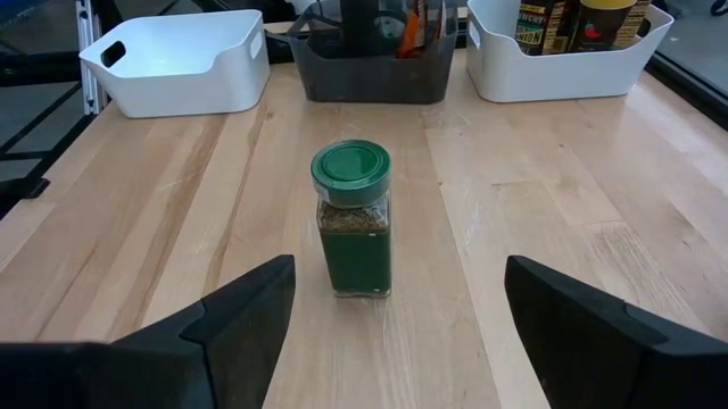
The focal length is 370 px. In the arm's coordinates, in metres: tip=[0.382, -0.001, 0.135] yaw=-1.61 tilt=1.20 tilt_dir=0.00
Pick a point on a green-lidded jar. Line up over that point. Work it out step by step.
Green-lidded jar: pixel (350, 216)
Spot straight below the gripper: below the image
Gap right in the image ≈ -0.024 m
Gap up in the image ≈ 0.081 m
Image right, in the arm's axes = (cos(yaw), sin(yaw)) = (cos(-1.61), sin(-1.61)) = (-0.039, -0.999)
Image up, in the arm's axes = (-sin(yaw), cos(yaw)) = (0.999, -0.039)
Move = gap right * image right + gap up * image up = -0.024 * (-0.039, -0.999) + 0.081 * (0.999, -0.039) = (0.082, 0.021) m
Target = tip + move = (0.382, -0.001) + (0.082, 0.021) = (0.464, 0.020) m
Distance to move = sqrt(0.082^2 + 0.021^2) = 0.085 m
Lined up before the move (within 0.02 m)? 0.085 >= 0.02, so no
